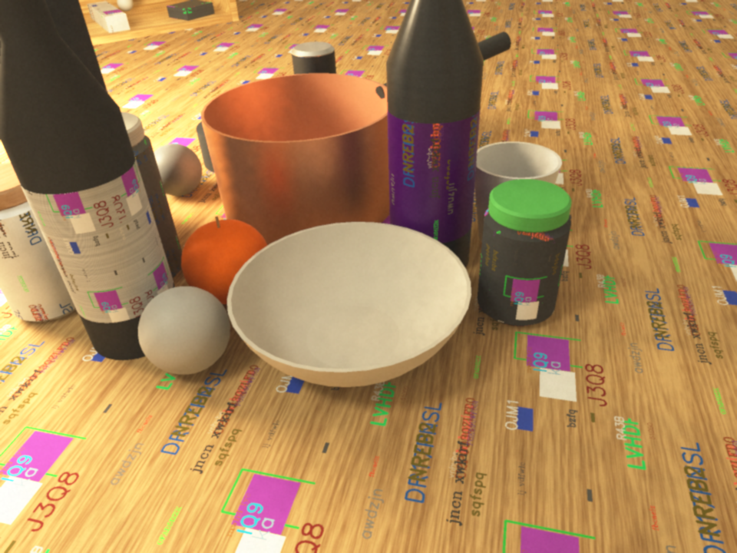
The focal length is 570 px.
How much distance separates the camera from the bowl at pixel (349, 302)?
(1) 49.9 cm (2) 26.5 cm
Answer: 1
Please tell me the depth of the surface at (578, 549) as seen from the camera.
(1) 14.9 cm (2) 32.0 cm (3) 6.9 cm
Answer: 2
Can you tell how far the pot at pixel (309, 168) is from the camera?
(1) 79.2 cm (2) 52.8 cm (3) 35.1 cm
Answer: 2
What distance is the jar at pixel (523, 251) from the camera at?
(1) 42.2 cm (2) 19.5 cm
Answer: 1
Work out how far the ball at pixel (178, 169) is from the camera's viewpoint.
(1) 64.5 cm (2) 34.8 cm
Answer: 1
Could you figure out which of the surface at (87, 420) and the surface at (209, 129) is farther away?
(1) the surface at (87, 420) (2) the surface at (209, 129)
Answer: 2
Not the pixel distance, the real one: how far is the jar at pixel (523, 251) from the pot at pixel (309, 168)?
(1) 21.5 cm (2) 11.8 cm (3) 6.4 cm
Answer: 1
